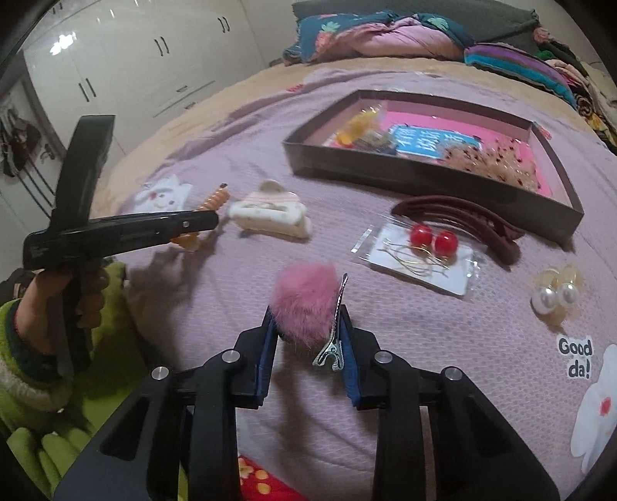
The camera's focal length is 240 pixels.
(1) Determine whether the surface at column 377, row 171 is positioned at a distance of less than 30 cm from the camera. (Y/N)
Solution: Y
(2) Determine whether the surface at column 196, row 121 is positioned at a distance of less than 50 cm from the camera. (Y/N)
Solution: N
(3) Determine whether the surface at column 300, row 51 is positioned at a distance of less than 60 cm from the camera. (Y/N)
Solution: N
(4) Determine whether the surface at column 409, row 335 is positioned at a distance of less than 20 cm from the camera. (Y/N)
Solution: Y
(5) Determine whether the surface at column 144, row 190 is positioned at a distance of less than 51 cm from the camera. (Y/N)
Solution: Y
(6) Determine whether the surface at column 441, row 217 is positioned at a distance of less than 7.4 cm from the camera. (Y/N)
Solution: N
